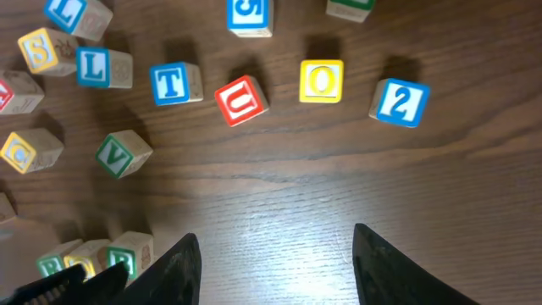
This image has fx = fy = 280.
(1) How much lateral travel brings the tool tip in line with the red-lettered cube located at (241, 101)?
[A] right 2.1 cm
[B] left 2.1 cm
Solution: B
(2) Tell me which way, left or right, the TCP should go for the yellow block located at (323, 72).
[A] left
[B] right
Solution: B
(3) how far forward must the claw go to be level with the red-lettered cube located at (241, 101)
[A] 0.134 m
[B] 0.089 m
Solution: A
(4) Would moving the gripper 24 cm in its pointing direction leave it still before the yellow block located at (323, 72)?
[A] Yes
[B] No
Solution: B
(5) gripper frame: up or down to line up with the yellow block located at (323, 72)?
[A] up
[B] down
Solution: A
